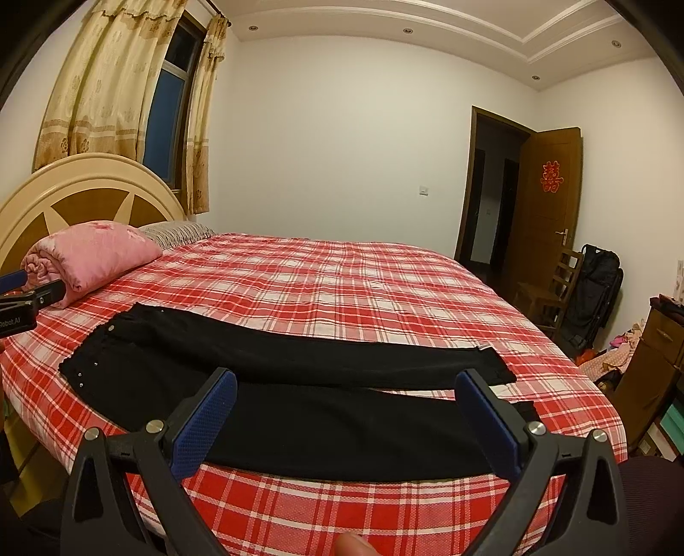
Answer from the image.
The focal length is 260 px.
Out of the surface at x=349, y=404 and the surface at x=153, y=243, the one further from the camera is the surface at x=153, y=243.
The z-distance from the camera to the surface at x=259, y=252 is 1195 millimeters.
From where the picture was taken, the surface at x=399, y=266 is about 1190 millimeters away.
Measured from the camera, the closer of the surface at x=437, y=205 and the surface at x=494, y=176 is the surface at x=437, y=205.
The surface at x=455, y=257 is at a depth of 2592 millimeters.
